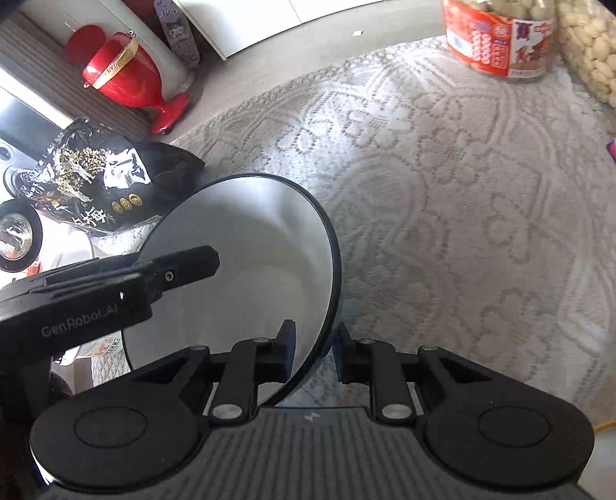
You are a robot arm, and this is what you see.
closer one? point [230, 92] / point [100, 242]
point [100, 242]
For this image, determine the depth of point [442, 33]. Report lengths in millimetres. Number only.
770
what depth is point [351, 280] at
Report lengths in millimetres. Number only.
200
camera to point [487, 219] distance pls
Report lengths in millimetres. Number only.
175
Depth reading at point [154, 132]? Report lengths in millimetres. Number only.
1172
Depth estimate for point [510, 57], please. Report lengths in millimetres. Number only.
166
